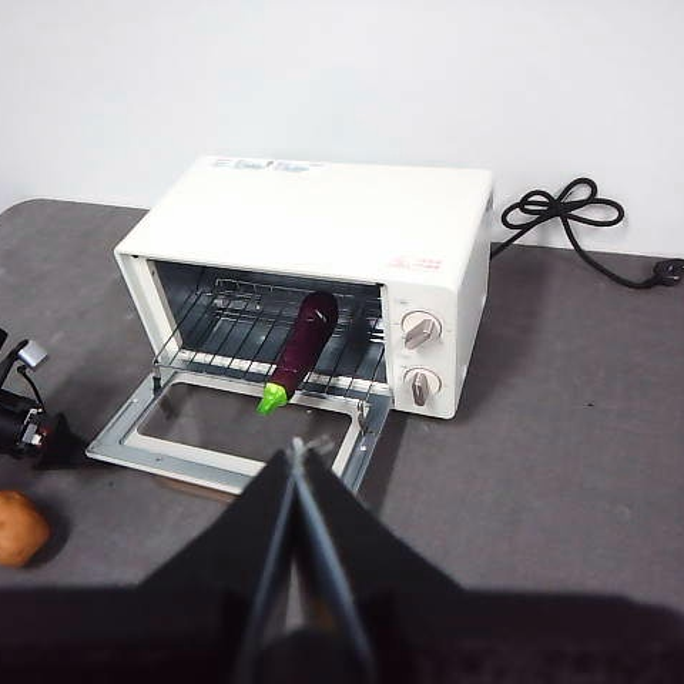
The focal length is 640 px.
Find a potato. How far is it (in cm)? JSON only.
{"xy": [9, 529], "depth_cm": 61.5}
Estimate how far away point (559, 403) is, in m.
0.704
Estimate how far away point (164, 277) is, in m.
0.719
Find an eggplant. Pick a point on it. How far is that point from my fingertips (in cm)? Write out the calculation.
Where the fingertips would meet: pixel (303, 494), depth ≈ 12.3 cm
Eggplant: pixel (301, 349), depth ≈ 65.7 cm
Ahead = object depth − fingertip depth = 65.7 − 12.3 = 53.4 cm
Right of the fingertips ≈ 0.2 cm
Down from the fingertips ≈ -2.0 cm
Straight-line distance = √(ahead² + right² + down²) = √(53.4² + 0.2² + (-2.0)²) = 53.4 cm
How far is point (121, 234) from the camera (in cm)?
108.3
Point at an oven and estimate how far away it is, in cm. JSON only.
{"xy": [329, 214], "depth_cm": 66.5}
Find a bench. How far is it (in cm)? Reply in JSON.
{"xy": [629, 429], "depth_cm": 66.9}
